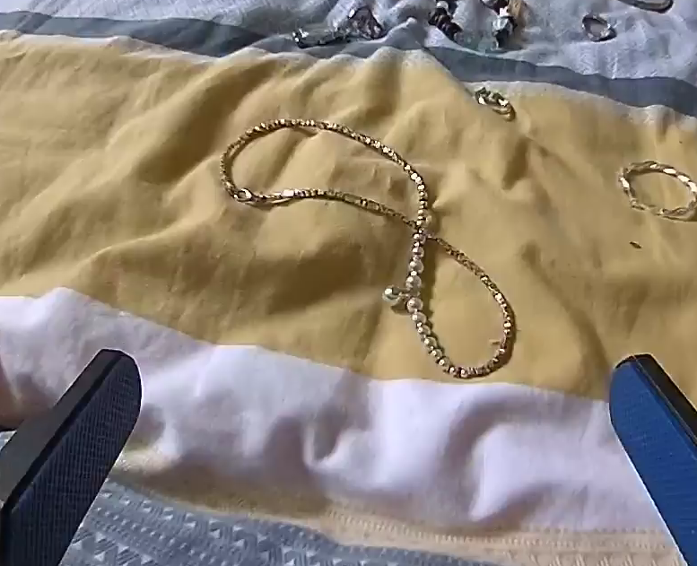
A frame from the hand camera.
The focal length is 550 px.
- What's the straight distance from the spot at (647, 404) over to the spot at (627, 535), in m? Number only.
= 0.080
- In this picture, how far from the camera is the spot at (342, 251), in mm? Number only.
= 214
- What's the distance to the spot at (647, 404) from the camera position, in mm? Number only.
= 94
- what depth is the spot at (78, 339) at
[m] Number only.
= 0.185
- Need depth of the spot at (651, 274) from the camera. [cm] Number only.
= 18.5
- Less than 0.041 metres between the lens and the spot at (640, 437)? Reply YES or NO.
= NO
